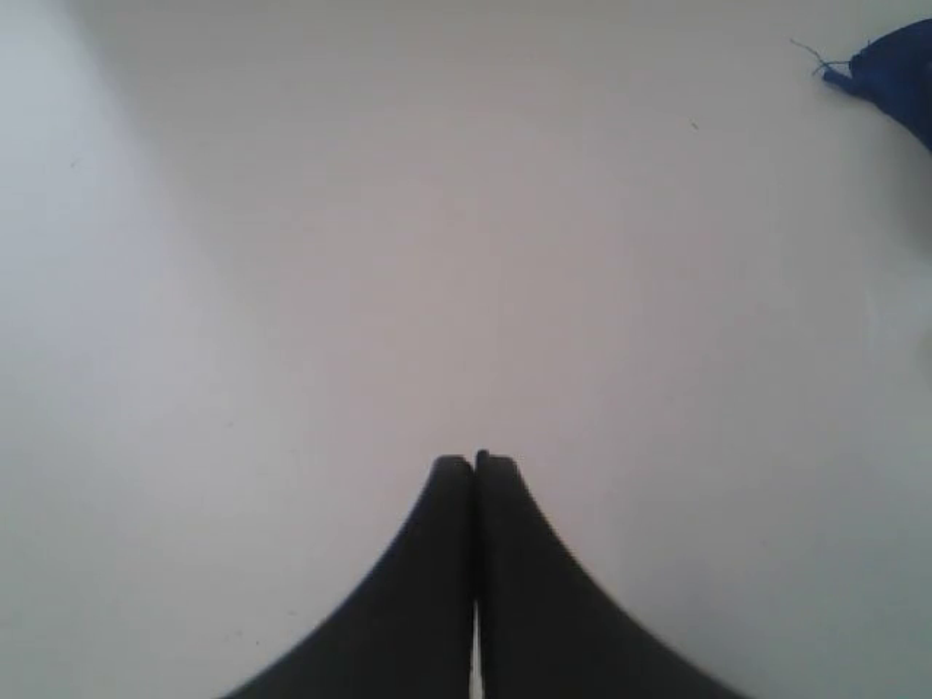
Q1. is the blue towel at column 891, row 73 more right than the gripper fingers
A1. yes

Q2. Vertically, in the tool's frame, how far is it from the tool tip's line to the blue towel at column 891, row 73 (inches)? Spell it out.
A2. two inches up

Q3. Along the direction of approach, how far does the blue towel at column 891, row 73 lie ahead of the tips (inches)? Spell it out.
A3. twelve inches

